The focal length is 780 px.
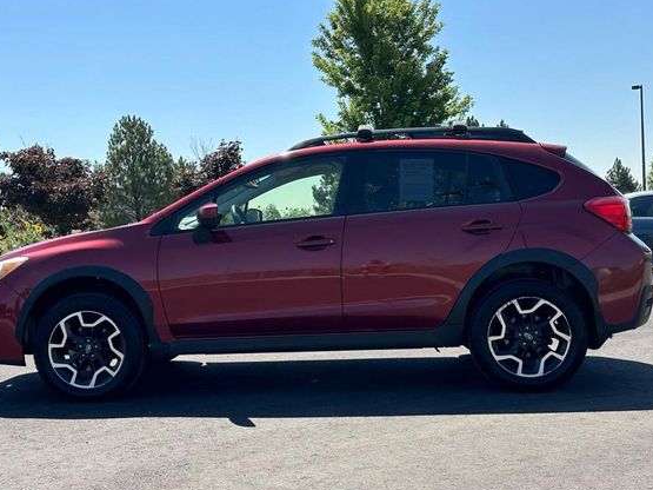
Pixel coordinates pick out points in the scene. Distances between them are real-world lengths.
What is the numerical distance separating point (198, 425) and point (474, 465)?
1.77m

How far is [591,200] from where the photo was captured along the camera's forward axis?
5.55 m

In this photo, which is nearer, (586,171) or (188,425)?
(188,425)

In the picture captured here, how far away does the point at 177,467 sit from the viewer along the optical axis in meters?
3.99

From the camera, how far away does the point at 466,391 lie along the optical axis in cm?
556

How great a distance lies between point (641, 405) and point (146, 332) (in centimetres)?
335

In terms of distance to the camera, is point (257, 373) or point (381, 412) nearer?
point (381, 412)

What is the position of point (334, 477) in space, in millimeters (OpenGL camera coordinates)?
(39, -1117, -3766)

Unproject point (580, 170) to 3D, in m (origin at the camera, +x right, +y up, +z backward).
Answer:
(1.83, 0.54, -5.67)

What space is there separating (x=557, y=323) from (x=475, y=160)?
128cm

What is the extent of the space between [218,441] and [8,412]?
178 centimetres

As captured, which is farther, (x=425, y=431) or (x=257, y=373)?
(x=257, y=373)

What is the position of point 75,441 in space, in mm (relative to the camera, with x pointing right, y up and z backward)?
(-1460, -1141, -4533)

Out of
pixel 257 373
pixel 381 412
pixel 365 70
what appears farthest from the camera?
pixel 365 70

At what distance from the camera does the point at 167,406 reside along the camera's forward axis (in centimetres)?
534

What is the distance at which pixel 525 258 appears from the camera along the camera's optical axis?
542 cm

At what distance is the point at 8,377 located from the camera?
6.55 metres

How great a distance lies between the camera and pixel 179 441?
4.47 metres

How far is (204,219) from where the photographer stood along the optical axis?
17.7 feet

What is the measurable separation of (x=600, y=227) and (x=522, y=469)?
227cm

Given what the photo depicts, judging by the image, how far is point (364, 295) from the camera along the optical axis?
544cm

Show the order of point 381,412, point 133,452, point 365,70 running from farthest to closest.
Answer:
point 365,70, point 381,412, point 133,452

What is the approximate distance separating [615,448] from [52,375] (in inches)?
147
